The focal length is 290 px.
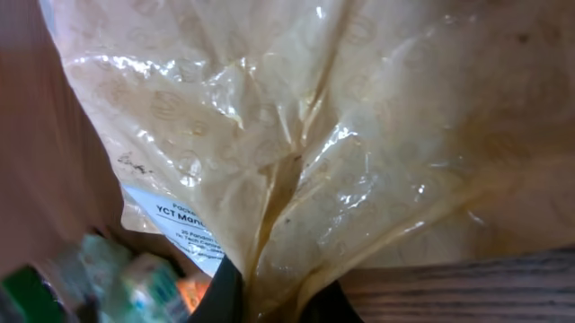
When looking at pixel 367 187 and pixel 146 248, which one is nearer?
pixel 367 187

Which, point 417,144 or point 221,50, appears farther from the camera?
point 221,50

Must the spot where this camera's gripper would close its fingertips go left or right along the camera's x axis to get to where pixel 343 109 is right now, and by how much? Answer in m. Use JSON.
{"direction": "right", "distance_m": 0.017}

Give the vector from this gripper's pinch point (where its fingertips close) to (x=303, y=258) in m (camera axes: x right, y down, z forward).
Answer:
(0.005, -0.010, -0.021)

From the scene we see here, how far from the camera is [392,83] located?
77 millimetres

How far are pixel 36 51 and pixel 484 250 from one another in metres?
0.28

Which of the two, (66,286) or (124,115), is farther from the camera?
(66,286)

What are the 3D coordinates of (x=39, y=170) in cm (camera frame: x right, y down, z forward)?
(-31.4, 1.3, 36.8)

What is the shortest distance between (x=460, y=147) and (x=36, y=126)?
36.4 cm

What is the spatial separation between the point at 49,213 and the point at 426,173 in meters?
0.56

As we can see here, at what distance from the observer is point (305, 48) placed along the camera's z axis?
0.09 metres

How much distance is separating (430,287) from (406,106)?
0.06m

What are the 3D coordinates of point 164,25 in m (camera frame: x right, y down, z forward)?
(-0.045, -0.050, 0.107)

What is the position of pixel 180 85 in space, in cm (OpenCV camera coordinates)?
(-3.7, -2.7, 10.4)

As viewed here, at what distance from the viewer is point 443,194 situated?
0.08m

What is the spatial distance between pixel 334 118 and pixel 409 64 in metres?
0.02

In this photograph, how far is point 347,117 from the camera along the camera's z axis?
0.276 feet

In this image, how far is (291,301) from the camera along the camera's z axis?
0.07 metres

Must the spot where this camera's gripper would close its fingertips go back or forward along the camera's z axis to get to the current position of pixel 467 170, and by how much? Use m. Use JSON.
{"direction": "back", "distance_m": 0.018}

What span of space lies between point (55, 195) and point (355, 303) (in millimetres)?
410

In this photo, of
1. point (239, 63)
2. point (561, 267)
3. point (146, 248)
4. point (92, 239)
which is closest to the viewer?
point (561, 267)

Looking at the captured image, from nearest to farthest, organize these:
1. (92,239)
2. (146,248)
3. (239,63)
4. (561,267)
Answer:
(561,267)
(239,63)
(146,248)
(92,239)

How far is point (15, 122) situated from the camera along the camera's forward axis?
13.20 inches

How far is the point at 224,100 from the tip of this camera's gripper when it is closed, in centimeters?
5.9

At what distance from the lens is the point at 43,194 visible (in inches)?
16.39

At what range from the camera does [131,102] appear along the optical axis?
4.09 inches

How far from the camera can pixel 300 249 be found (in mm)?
74
